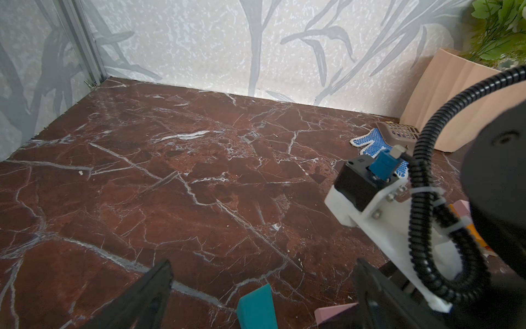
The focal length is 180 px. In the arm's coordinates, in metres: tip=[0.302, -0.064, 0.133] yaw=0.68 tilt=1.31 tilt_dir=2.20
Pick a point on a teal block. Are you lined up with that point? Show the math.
Teal block: pixel (257, 309)
Going straight down, the gripper lands at: (240, 316)
Error right in the picture ≈ 0.015 m
Error up in the picture ≈ 0.004 m
Picture right, in the arm's axes = (cos(yaw), sin(yaw)) = (cos(0.68), sin(0.68)) = (0.778, 0.629)
Picture up, in the arm's axes = (-sin(yaw), cos(yaw)) = (-0.629, 0.778)
Move = error right × picture right + error up × picture up = 0.015 × (0.778, 0.629) + 0.004 × (-0.629, 0.778) = (0.009, 0.013) m
Target = tip + move = (0.302, -0.064) + (0.009, 0.013) = (0.311, -0.051) m
Length of the move = √(0.009² + 0.013²) = 0.016 m
Lined up (within 0.02 m)? 0.016 < 0.02, so yes
